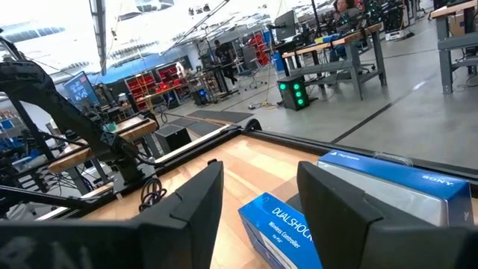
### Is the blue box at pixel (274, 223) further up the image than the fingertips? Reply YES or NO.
NO

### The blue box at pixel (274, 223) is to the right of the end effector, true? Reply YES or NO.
YES

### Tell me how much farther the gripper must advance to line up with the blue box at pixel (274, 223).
5.0 inches

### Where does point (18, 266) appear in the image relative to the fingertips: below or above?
below

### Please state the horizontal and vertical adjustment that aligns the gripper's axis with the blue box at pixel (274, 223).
right by 1.2 inches, then down by 5.5 inches

